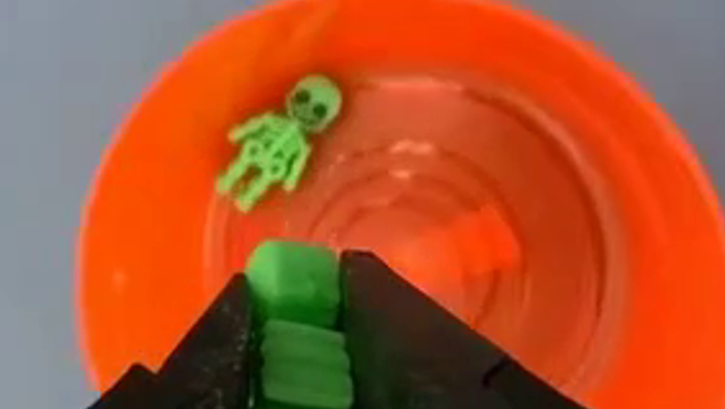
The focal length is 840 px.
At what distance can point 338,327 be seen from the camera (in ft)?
0.322

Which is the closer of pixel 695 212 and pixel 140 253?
pixel 695 212

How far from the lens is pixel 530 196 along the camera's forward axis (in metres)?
0.190

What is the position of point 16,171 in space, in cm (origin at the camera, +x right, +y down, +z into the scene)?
(-9.4, -0.9, 21.5)

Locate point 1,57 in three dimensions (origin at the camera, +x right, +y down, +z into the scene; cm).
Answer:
(-9.7, -4.0, 21.1)

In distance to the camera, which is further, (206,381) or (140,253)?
(140,253)

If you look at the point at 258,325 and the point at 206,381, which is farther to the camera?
the point at 258,325

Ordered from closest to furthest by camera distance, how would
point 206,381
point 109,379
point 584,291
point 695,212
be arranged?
point 206,381 → point 695,212 → point 109,379 → point 584,291

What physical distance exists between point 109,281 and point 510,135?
0.299 feet

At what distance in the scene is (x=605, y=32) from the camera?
184 millimetres

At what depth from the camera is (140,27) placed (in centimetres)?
20.2

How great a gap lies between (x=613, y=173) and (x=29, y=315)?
0.498 ft

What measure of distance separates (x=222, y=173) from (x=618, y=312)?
88mm

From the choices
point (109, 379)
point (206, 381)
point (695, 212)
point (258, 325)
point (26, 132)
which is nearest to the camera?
point (206, 381)

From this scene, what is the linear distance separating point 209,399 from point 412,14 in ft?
0.334

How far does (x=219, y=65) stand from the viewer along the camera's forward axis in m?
0.161

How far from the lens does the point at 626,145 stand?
0.158 metres

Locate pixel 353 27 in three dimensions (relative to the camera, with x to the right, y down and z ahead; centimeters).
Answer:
(-0.2, -3.4, 16.3)

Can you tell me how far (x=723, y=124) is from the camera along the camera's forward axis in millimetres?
183

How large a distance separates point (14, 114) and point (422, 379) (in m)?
0.173

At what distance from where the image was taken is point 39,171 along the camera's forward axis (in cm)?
21.4

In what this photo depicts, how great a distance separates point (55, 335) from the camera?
22.0cm
